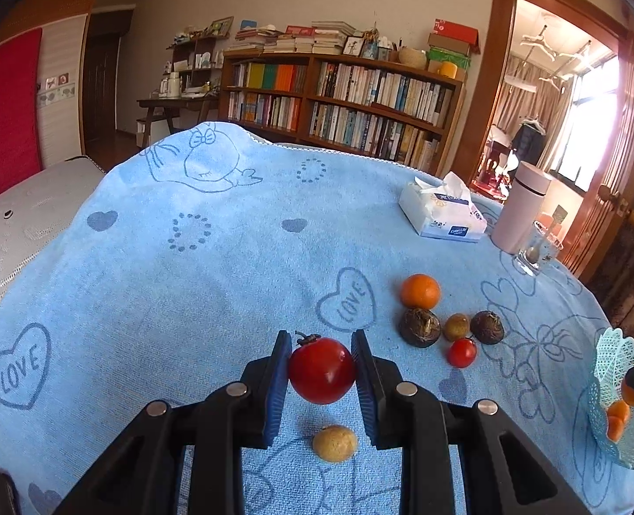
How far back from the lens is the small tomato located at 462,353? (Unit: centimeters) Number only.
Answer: 19.8
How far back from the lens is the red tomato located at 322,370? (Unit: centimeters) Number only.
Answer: 10.2
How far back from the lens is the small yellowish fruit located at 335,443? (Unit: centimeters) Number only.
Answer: 12.8
